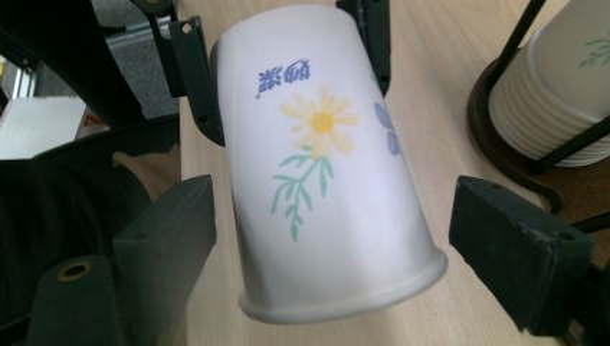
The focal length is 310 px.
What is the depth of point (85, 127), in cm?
90.3
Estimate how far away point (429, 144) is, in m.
0.203
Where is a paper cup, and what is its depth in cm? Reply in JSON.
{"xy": [341, 255], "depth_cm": 6.3}
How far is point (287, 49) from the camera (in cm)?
7.5
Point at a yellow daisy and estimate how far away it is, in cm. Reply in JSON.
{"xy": [321, 116], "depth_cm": 7.1}
